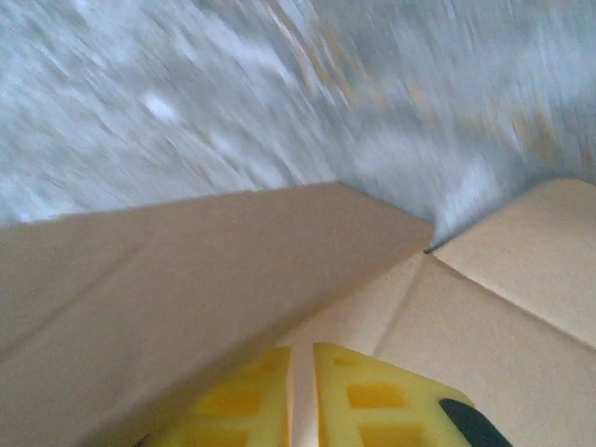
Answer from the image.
The camera is separated from the spot at pixel (228, 178) by twenty centimetres.
The camera is separated from the spot at pixel (370, 28) by fourteen centimetres.
The camera is separated from the spot at pixel (134, 88) by twenty-three centimetres.
The camera is separated from the spot at pixel (475, 279) by thirteen centimetres.
The camera is separated from the spot at pixel (352, 405) by six centimetres.
The camera is separated from the spot at pixel (35, 37) by twenty-nine centimetres.
The camera's distance to the spot at pixel (97, 177) comes out to twenty-eight centimetres.
